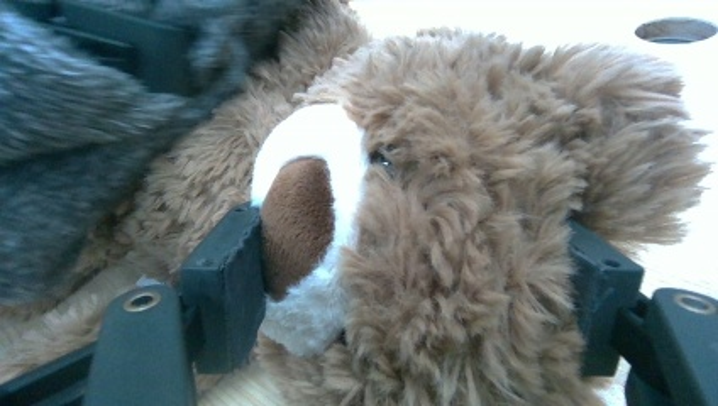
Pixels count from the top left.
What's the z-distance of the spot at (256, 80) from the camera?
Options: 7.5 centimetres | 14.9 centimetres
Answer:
14.9 centimetres
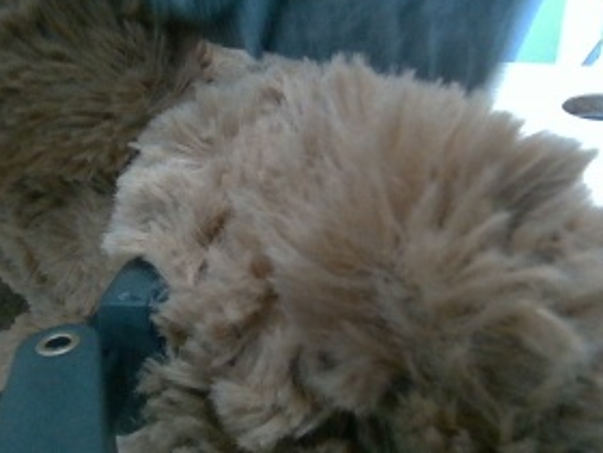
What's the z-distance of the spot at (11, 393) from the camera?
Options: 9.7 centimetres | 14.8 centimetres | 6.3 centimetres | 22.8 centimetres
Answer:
6.3 centimetres
